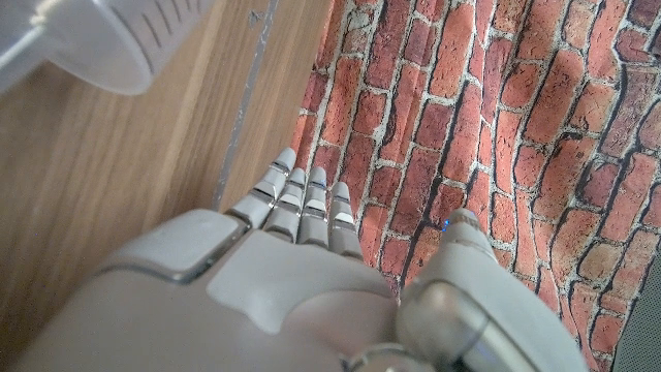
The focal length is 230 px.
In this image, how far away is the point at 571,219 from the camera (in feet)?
1.75

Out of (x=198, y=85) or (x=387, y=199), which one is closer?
(x=198, y=85)

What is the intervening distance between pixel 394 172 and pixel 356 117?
14.1 centimetres

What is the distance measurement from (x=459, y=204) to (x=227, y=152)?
1.519ft

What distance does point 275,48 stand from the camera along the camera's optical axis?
0.28 metres

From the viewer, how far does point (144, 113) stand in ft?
0.41

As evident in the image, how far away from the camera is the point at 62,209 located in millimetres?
98

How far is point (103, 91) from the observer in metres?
0.10

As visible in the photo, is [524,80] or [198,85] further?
[524,80]

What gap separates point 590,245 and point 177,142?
81.3 centimetres

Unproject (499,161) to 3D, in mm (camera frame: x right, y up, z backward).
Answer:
(378, 69, -527)

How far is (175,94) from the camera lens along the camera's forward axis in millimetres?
143

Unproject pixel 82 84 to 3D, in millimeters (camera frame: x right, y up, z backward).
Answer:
(-102, 41, -93)

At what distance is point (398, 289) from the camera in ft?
1.82

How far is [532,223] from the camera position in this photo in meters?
0.55

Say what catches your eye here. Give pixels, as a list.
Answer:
- clear syringe (99, 41)

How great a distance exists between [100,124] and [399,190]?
486mm

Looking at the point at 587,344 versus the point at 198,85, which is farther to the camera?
the point at 587,344
